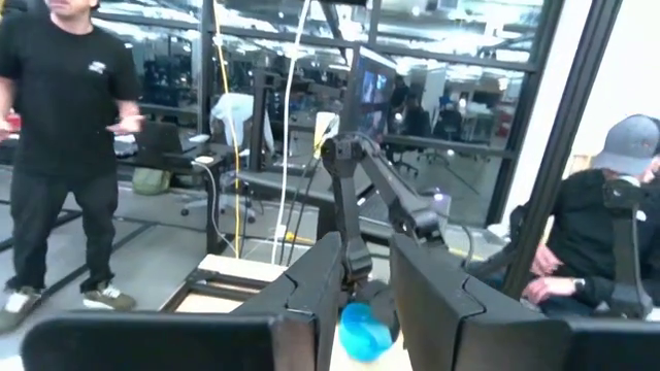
Check which of the point at (341, 182) and the point at (471, 292) is farther from the camera.
Options: the point at (341, 182) | the point at (471, 292)

the point at (341, 182)

Check which of the point at (48, 178) and the point at (273, 17) is farther from the camera.
Options: the point at (273, 17) | the point at (48, 178)

the point at (273, 17)

Check which of the point at (425, 101) and the point at (74, 225) is farther from the camera.
Options: the point at (74, 225) | the point at (425, 101)

the point at (425, 101)

Checking: how far is the point at (471, 292) from the point at (229, 65)?
Options: 698 cm | 375 cm | 201 cm | 108 cm

375 cm

What's the depth to the point at (229, 65)?
Options: 182 cm | 341 cm

341 cm

Measure the point at (48, 178) to the point at (273, 17), straight line.
Options: 497 cm | 254 cm | 130 cm

254 cm

Estimate, in the real 3D scene, the distance from the point at (425, 101) to the point at (341, 182).
Options: 303 cm | 462 cm

303 cm

